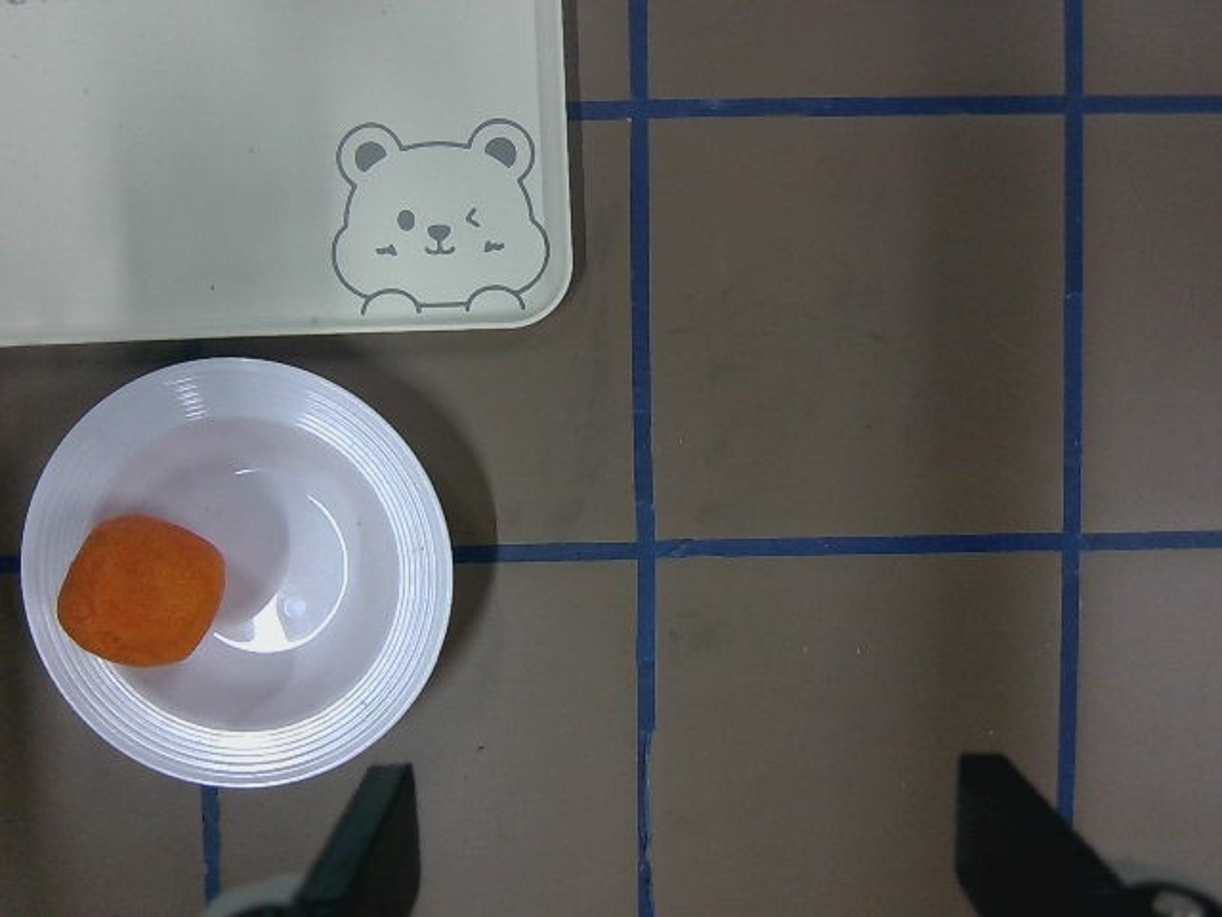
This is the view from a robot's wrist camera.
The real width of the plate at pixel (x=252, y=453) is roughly 22 centimetres.
